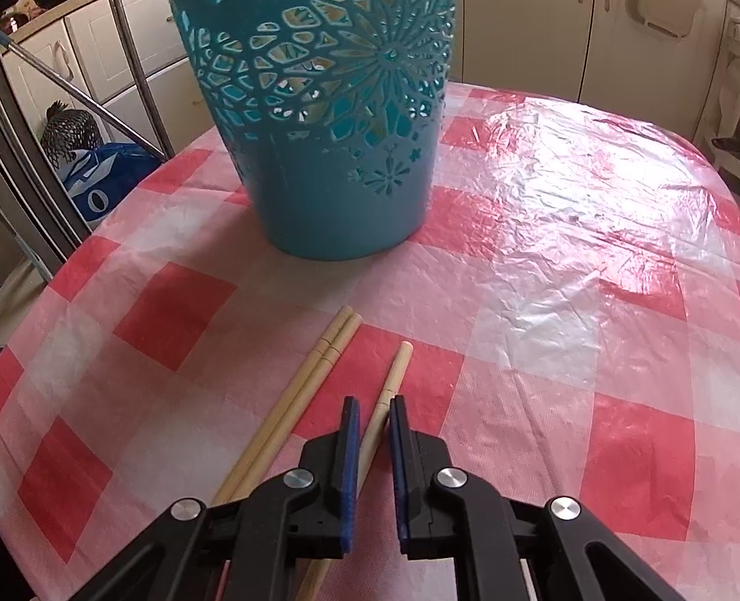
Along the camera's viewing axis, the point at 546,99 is 34 cm out.
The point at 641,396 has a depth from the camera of 14 cm.
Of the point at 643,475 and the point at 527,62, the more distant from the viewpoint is the point at 527,62.
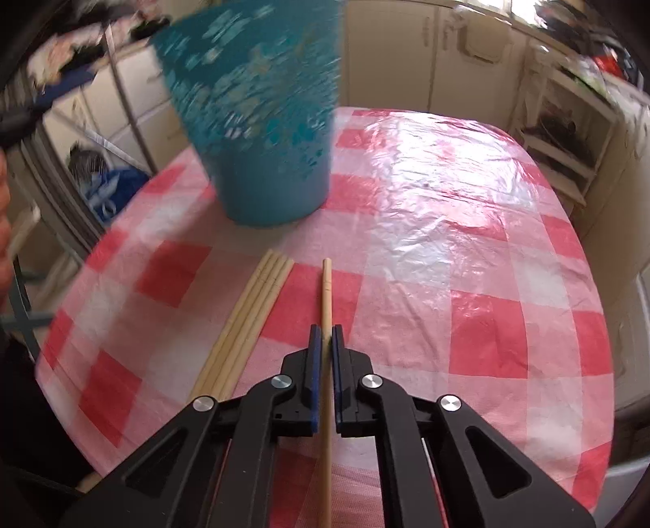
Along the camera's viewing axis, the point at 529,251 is 18 cm out.
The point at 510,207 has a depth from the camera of 21 cm.
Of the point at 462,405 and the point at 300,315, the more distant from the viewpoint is the point at 300,315.
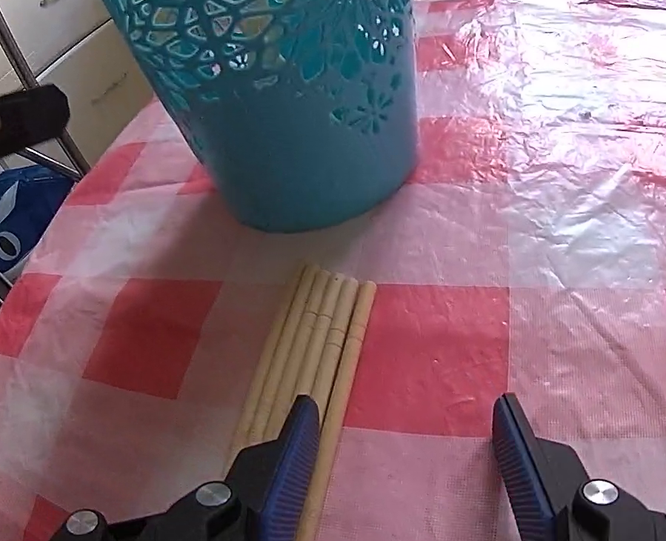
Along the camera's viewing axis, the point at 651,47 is 26 cm out.
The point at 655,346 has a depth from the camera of 13 cm.
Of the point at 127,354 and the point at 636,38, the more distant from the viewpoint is the point at 636,38.
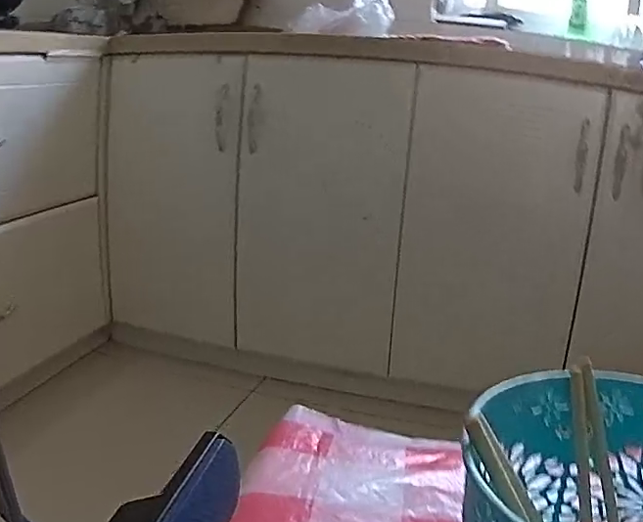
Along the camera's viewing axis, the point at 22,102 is 114 cm out.
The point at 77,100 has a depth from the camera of 130 cm.
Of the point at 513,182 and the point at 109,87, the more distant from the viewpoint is the point at 109,87.
